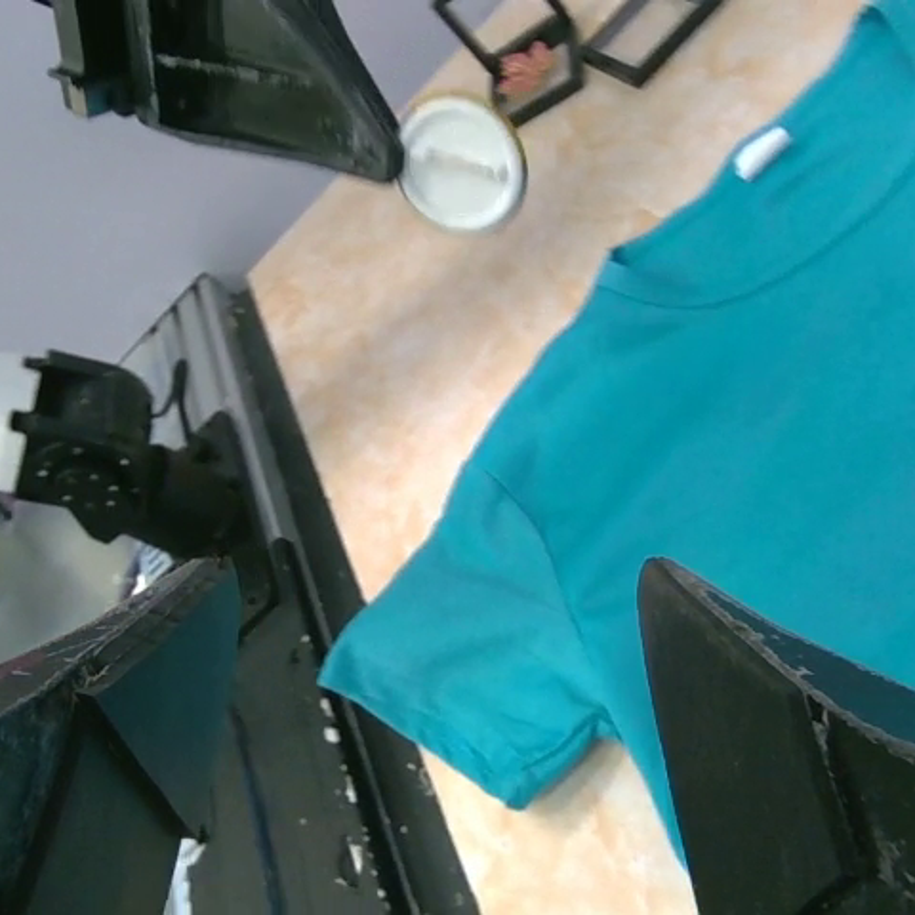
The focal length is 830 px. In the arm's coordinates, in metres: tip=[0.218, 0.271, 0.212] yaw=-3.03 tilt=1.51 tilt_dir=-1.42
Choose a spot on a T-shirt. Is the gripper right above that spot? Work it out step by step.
T-shirt: pixel (889, 399)
Where the gripper would land: (778, 797)
Error right in the image ≈ 0.077 m
Error up in the image ≈ 0.134 m
Image right, in the arm's axes = (cos(yaw), sin(yaw)) = (cos(-3.03), sin(-3.03)) = (-0.994, -0.111)
Image up, in the arm's axes = (-sin(yaw), cos(yaw)) = (0.111, -0.994)
Move = error right × image right + error up × image up = 0.077 × (-0.994, -0.111) + 0.134 × (0.111, -0.994) = (-0.062, -0.142) m
Target = tip + move = (0.218, 0.271) + (-0.062, -0.142) = (0.156, 0.129) m
Length of the move = √((-0.062)² + (-0.142)²) = 0.155 m
Lined up (within 0.02 m)? 0.155 ≥ 0.02, so no
